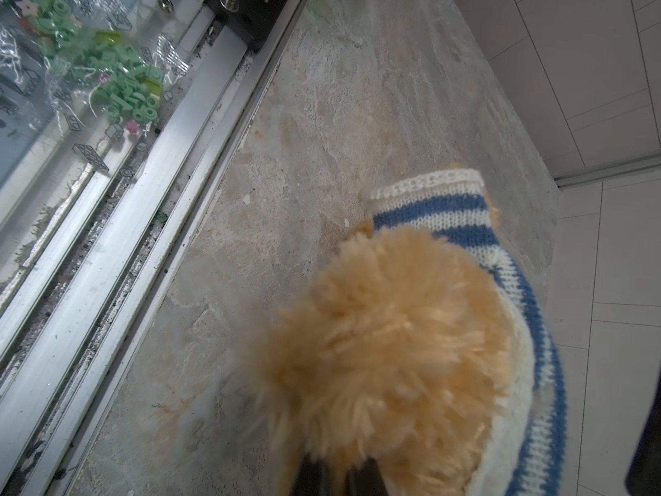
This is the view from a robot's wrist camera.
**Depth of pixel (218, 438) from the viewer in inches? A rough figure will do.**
roughly 9 in

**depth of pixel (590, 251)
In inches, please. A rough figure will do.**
roughly 25 in

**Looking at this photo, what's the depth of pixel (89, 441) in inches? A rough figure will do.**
roughly 7 in

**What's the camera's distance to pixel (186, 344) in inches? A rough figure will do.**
roughly 8 in

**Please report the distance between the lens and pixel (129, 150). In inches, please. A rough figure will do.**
roughly 8 in

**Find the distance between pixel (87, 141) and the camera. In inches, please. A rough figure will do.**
roughly 7 in

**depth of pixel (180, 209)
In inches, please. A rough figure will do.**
roughly 8 in

